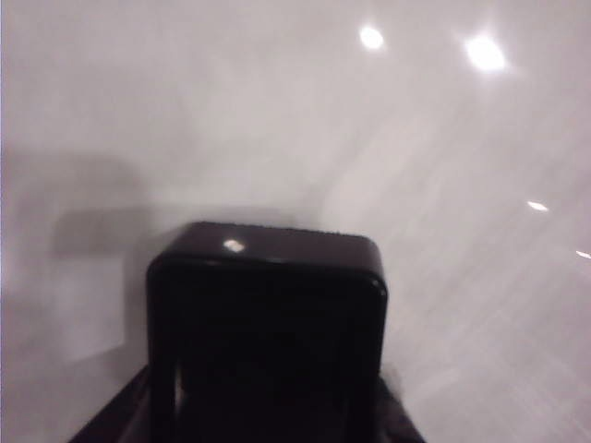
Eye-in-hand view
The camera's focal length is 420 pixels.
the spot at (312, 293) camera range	96 mm
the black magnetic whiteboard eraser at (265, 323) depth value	96 mm
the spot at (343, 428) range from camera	99 mm
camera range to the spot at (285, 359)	98 mm
